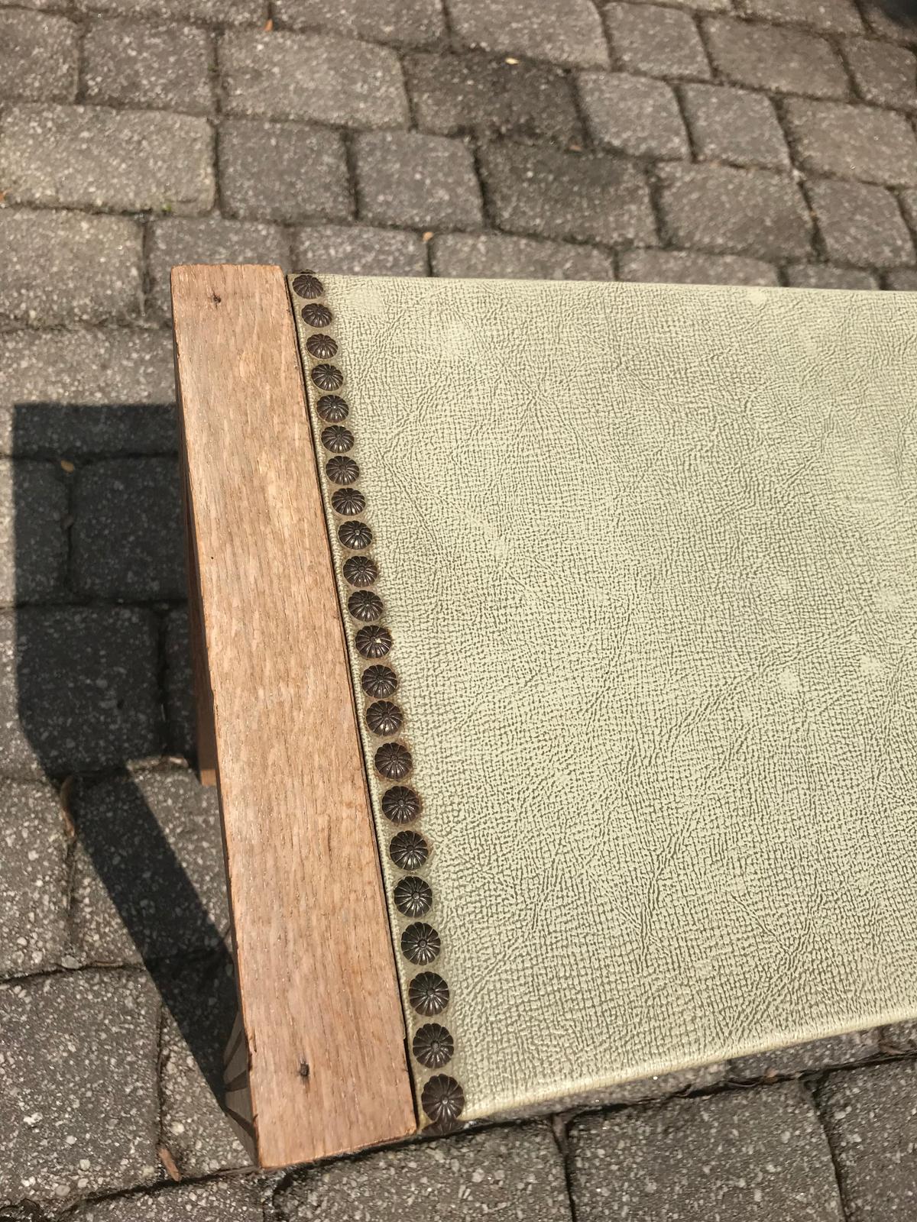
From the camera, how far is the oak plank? It's about 488 mm away.
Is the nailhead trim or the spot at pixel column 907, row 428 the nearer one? Looks like the nailhead trim.
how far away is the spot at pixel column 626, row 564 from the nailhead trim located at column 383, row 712 Around 100 mm, point to point.
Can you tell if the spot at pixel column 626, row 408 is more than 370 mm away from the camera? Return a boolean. True
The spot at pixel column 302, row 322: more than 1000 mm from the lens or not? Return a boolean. False
